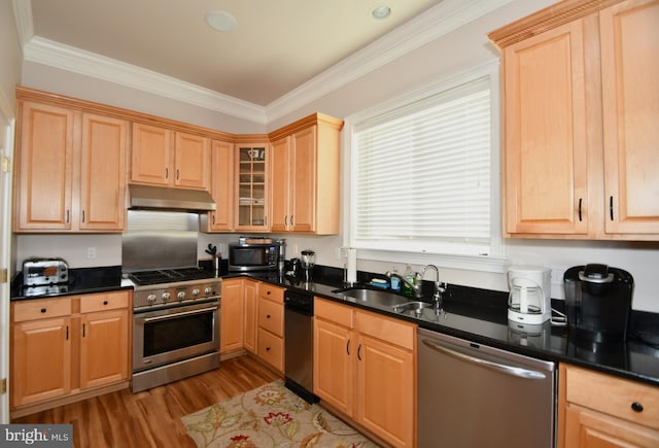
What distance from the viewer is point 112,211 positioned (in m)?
2.96

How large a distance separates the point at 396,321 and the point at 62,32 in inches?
143

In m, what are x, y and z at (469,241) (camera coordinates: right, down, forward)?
(1.02, 0.13, 2.29)

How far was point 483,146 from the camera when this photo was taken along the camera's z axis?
7.20ft

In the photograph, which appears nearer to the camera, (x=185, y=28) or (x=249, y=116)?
(x=185, y=28)

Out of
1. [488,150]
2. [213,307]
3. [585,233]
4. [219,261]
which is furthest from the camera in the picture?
[219,261]

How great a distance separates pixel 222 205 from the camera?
145 inches

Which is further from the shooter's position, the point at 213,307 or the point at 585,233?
the point at 213,307

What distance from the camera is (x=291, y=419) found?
7.94ft

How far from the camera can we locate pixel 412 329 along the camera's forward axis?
6.09 feet

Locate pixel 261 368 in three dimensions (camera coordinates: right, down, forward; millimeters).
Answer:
(-720, 1515, 3289)

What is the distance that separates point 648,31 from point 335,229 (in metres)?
2.47

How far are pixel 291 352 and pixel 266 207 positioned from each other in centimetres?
170

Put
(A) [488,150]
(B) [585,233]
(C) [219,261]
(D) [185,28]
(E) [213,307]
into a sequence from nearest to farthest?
(B) [585,233] < (A) [488,150] < (D) [185,28] < (E) [213,307] < (C) [219,261]

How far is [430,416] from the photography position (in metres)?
1.76

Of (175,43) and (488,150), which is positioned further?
(175,43)

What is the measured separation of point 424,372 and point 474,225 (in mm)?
1080

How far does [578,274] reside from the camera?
161 centimetres

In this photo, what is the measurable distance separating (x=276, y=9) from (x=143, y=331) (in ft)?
9.58

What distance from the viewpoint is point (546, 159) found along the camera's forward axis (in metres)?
1.61

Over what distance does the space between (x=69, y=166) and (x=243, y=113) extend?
6.90 feet

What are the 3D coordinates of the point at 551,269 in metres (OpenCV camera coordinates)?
(1.28, 0.26, 1.81)

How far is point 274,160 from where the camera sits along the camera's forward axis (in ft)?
12.0
